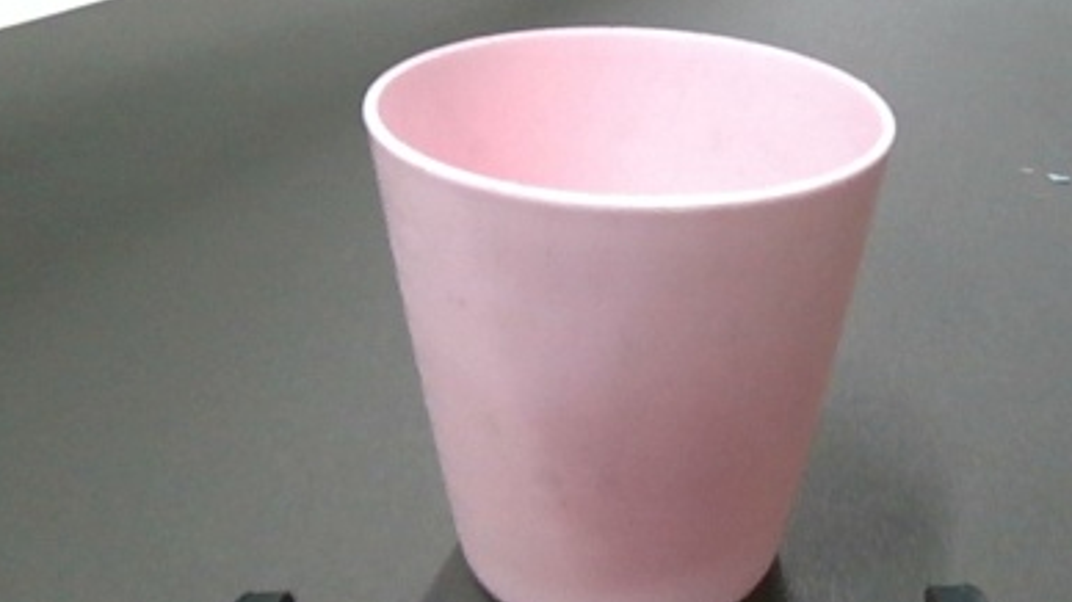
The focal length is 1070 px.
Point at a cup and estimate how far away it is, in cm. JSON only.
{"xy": [631, 211], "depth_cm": 12.1}
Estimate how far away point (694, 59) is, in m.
0.186
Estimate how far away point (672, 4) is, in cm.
53.8
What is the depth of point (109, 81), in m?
0.398
